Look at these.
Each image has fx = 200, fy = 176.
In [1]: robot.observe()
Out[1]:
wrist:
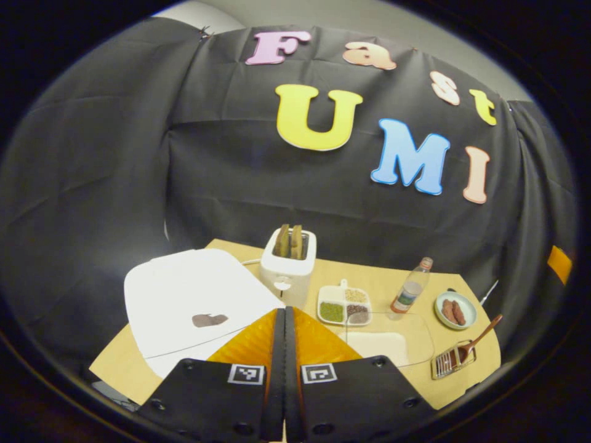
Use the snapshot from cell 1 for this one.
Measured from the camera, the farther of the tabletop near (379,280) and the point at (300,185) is the point at (300,185).
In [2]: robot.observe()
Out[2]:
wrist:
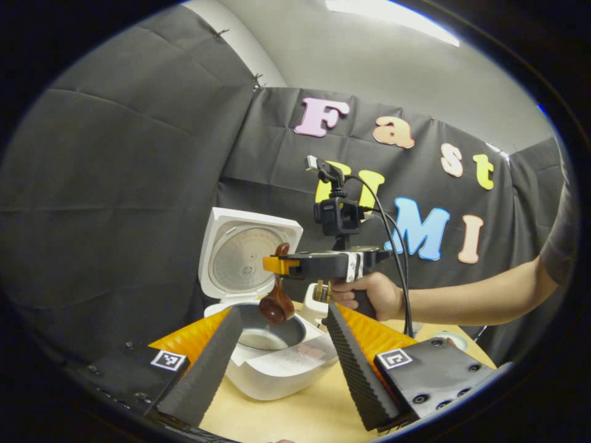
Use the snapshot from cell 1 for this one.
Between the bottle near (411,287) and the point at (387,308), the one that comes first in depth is the bottle near (411,287).
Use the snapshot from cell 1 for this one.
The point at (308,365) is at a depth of 2.3 inches.
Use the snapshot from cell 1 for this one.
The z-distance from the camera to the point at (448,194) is 28.6 inches.
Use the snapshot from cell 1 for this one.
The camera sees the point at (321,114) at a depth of 27.8 inches.
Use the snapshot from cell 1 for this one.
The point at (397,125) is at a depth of 26.4 inches.
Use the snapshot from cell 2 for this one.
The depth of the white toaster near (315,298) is 25.5 inches.
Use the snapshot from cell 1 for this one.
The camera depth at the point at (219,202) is 34.8 inches.
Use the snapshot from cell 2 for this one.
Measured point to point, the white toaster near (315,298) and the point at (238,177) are 32.2 inches apart.
